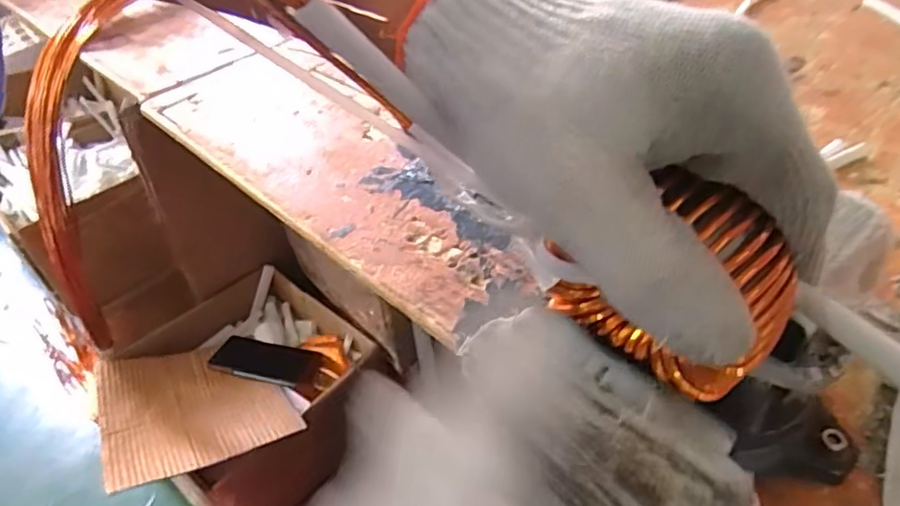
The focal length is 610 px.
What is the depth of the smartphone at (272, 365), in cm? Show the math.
Opposite edges: (215, 352), (318, 372)
Physical size across the line of sight ~ 16.3 cm
Size in the image = sqrt((318 - 215)**2 + (372 - 352)**2) = 105 px
Distance = focal length * physical size / size in the image = 610 * 16.3 / 105 = 94.7 cm
